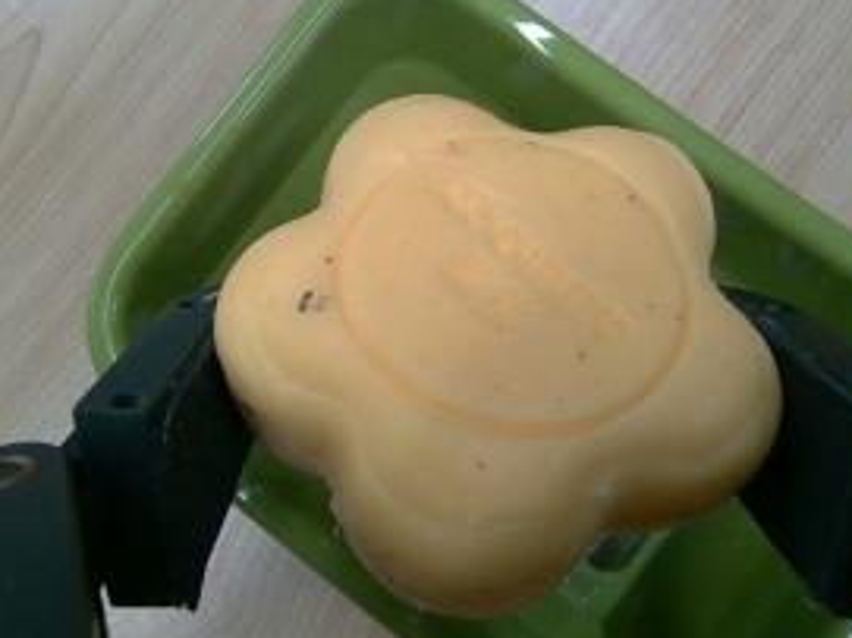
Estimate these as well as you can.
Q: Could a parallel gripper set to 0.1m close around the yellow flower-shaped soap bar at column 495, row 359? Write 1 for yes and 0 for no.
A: 1
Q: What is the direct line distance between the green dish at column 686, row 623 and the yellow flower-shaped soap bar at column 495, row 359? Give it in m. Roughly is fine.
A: around 0.08m
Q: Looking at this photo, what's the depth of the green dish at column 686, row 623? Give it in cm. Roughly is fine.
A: around 11cm
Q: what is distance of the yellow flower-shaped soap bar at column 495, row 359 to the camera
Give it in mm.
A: around 62mm
